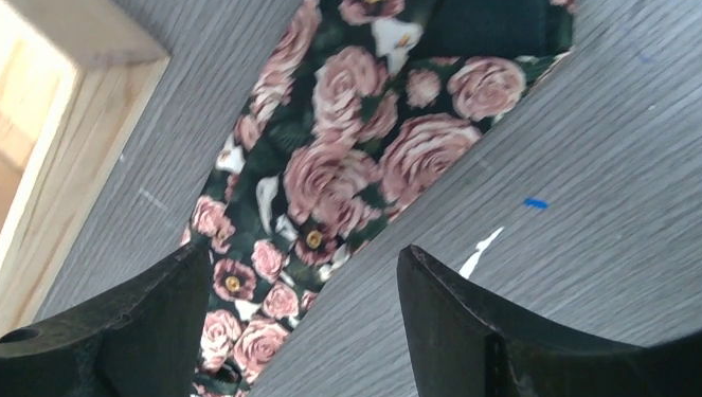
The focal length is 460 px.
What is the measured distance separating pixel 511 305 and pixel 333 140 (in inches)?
3.23

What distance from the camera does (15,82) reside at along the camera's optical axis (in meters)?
0.202

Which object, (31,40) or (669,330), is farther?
(669,330)

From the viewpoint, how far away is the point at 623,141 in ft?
0.500

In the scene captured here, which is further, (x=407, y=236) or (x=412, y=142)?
(x=407, y=236)

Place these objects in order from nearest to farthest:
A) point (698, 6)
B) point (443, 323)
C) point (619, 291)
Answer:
1. point (443, 323)
2. point (698, 6)
3. point (619, 291)

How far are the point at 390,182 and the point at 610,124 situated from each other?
7.1cm

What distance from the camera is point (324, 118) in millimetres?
151

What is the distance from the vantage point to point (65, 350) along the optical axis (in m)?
0.059

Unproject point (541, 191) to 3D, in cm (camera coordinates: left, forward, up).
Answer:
(-6.6, 16.5, 0.3)

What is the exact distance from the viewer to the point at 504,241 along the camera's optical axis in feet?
0.575

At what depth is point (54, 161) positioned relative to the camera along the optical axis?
0.530ft

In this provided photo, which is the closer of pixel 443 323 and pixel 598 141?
pixel 443 323

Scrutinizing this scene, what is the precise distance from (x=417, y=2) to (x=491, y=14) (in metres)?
0.023

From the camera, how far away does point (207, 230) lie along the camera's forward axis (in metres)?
0.188

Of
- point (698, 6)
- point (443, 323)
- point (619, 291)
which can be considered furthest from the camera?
point (619, 291)

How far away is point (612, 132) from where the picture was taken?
15.2cm

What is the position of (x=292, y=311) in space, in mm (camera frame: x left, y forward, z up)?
(25, 196, -49)

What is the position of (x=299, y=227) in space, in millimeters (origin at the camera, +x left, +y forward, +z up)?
(20, 171, -11)

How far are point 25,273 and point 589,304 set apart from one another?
0.823 feet

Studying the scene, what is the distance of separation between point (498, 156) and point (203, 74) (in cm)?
11.7

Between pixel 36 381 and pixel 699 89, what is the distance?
175 mm

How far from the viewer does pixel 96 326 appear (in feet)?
0.248
